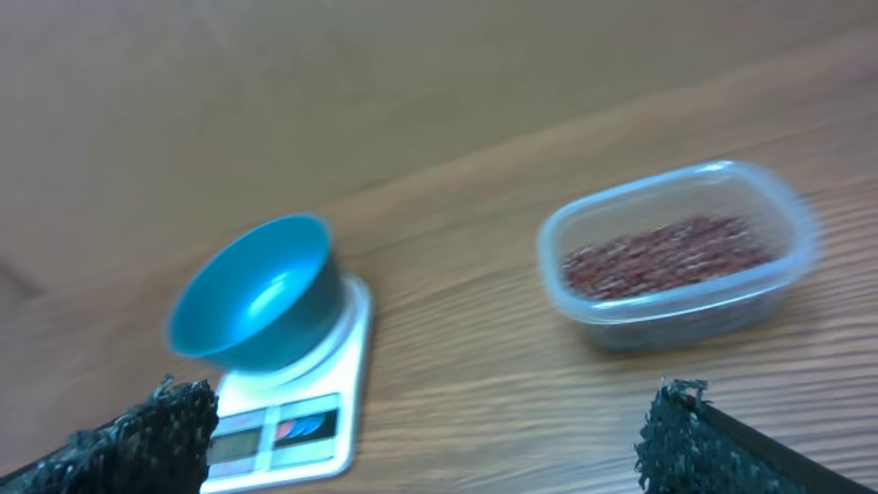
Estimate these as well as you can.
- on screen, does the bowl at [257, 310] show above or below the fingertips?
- Above.
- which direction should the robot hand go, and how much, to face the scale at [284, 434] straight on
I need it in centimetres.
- Left: 12.6 centimeters and down: 22.5 centimeters.
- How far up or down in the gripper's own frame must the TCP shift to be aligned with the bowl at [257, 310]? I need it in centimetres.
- Down: 18.9 centimeters.
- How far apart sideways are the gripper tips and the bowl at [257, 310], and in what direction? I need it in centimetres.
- Left: 19.2 centimeters.
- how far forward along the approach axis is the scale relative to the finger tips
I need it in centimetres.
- ~19.7 centimeters.
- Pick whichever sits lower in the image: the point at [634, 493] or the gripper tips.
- The point at [634, 493].
